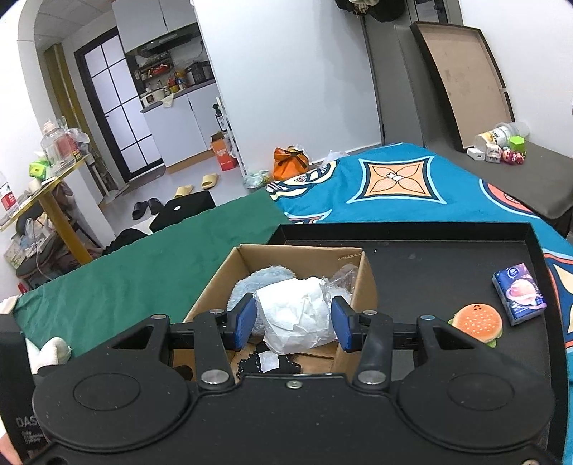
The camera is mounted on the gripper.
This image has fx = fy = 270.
Locate a cardboard box and estimate the distance from the camera (centimetres). Write "unknown" for anything that's not in the picture.
[211, 289], 25.9 centimetres
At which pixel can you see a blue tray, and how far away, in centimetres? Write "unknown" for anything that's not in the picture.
unknown
does the camera sit more than 10 centimetres from pixel [324, 359]
Answer yes or no.
Yes.
Which is closer to where the photo was taken from, pixel [271, 85] or pixel [400, 72]?
Pixel [400, 72] is nearer.
